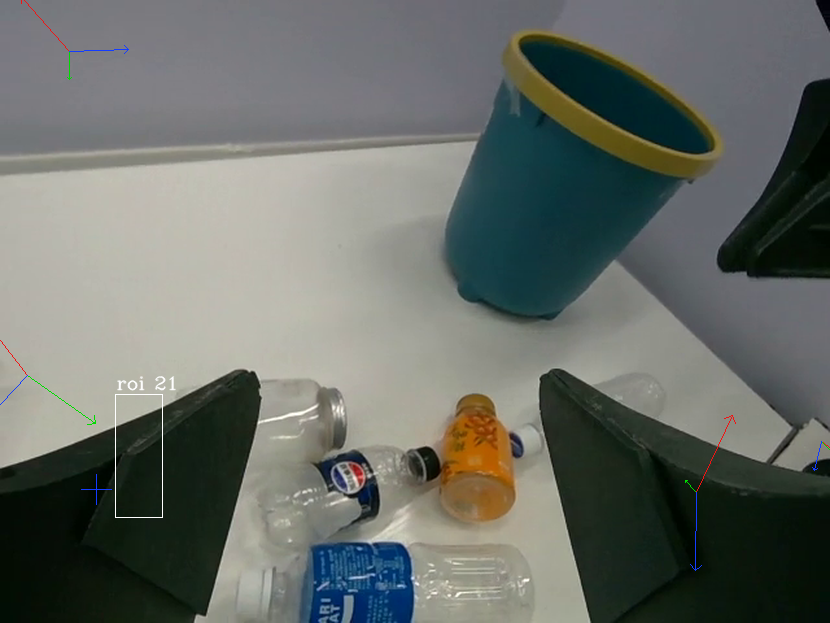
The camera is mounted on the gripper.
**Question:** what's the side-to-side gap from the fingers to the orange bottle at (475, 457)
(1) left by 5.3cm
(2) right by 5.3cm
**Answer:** 2

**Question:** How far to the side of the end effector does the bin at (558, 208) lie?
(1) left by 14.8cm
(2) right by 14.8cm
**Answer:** 2

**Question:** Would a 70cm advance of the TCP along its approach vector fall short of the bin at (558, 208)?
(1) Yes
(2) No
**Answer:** 2

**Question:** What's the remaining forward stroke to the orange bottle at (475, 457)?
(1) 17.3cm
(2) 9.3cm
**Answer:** 2

